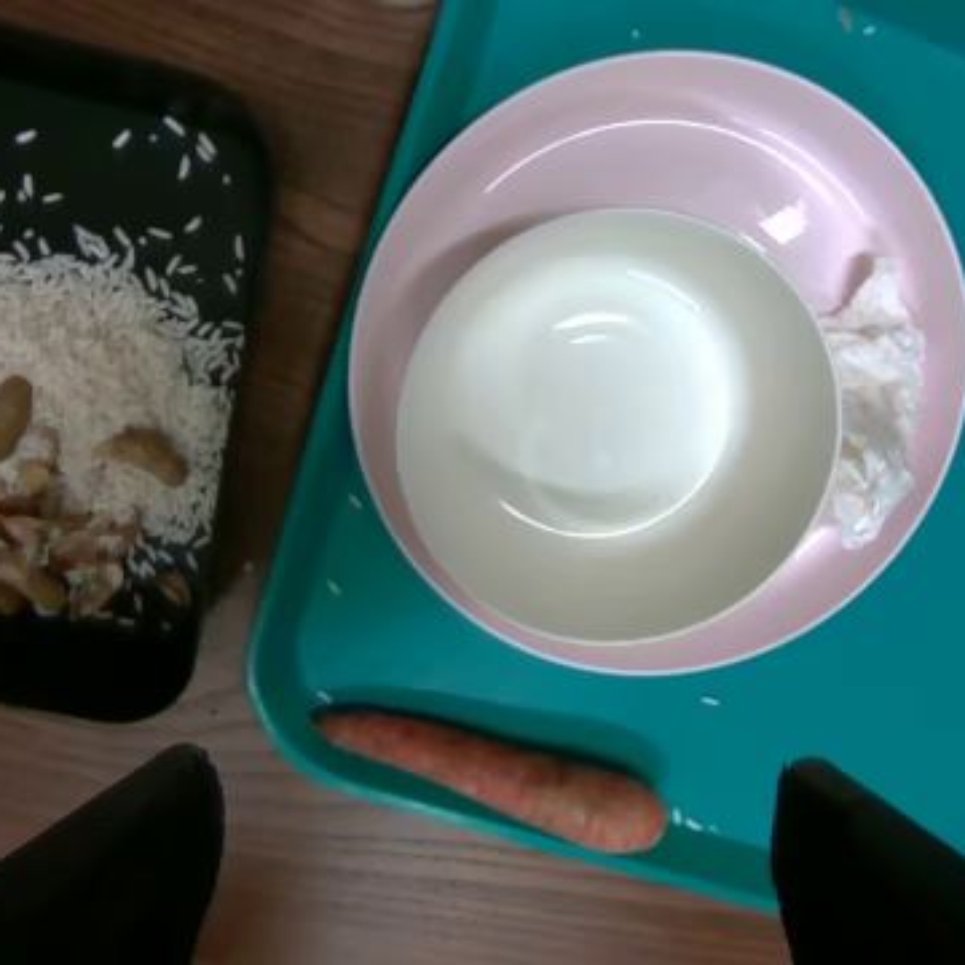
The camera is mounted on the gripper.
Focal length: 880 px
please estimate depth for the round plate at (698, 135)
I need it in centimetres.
The depth is 25.3 centimetres.
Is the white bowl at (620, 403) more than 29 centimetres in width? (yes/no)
no
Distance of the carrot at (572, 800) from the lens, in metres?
Approximately 0.293 metres.
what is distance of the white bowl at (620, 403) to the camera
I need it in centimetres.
Roughly 27.6 centimetres.
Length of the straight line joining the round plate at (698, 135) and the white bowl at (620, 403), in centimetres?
Straight line: 8.2 centimetres.
